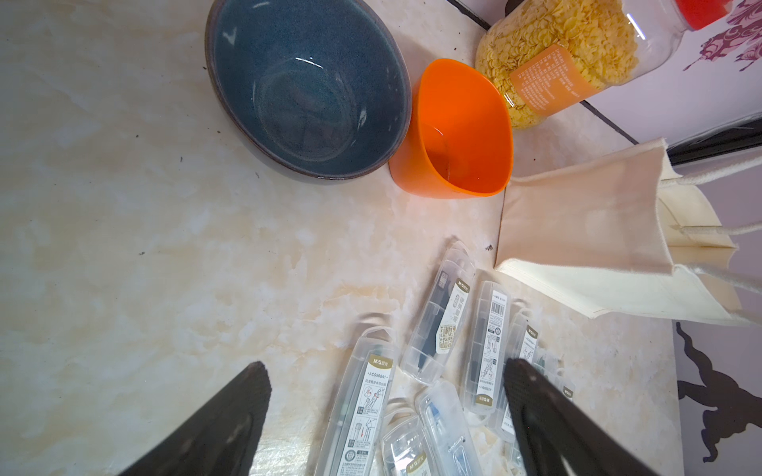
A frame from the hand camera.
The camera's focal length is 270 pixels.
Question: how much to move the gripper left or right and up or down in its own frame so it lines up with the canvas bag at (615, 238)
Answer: right by 0.194 m and down by 0.020 m

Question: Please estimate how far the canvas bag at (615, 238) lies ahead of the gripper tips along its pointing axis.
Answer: around 0.134 m

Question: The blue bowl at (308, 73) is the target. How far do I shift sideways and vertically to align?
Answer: left by 0.066 m and up by 0.096 m

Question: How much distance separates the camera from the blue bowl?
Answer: around 0.230 m

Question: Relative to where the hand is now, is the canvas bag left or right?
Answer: right

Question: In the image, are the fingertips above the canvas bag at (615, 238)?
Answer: no

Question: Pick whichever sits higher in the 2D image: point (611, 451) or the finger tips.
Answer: the finger tips

